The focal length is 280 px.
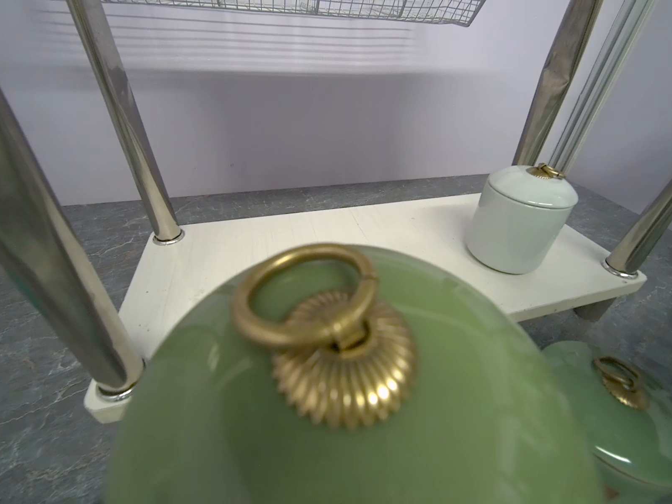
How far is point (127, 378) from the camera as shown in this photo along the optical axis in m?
0.18

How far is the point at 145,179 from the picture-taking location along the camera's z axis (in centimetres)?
26.4

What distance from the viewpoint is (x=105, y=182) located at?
0.49 metres

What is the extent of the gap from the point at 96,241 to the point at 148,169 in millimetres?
232

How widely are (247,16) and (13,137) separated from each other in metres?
0.43

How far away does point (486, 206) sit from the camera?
0.27 m

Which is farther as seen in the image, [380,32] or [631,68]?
[631,68]

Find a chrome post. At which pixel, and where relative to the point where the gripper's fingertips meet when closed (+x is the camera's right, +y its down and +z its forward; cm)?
(16, 217), offset (-13.5, -6.3, 2.3)

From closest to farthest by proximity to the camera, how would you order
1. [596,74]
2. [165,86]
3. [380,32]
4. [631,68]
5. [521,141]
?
[521,141] < [165,86] < [380,32] < [631,68] < [596,74]

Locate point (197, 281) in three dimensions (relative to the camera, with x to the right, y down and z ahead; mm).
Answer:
(-128, 25, 260)

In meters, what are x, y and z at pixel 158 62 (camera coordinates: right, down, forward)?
(-0.271, -0.272, 0.427)

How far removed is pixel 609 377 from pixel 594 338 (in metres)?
0.19

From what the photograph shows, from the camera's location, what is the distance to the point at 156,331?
217mm

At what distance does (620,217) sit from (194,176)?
80.2 centimetres

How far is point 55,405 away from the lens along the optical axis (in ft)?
0.77

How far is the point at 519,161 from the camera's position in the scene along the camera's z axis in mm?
354

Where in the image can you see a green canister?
(342, 414)

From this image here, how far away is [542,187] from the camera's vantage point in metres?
0.25

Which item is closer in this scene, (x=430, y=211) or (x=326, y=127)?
(x=430, y=211)
